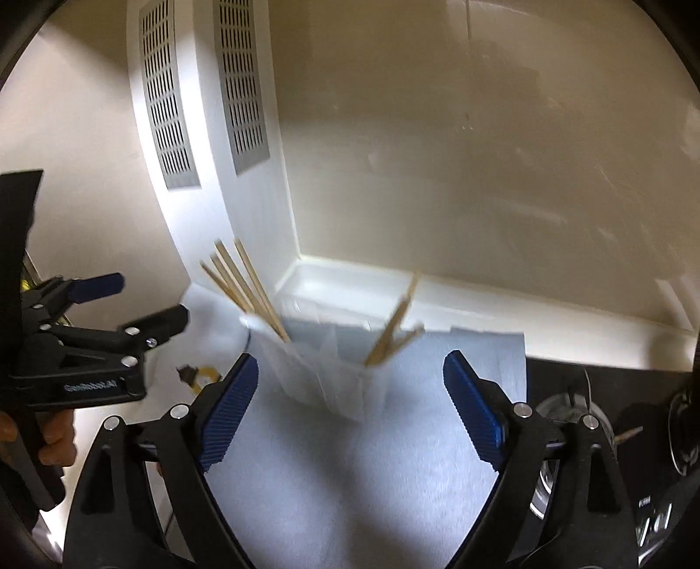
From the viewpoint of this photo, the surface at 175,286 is 371 mm away.
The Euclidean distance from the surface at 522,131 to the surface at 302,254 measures 405 mm.
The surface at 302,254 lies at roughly 484 mm from the camera.
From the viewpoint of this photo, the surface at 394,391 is 333 mm away.
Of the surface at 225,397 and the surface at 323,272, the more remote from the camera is the surface at 323,272.
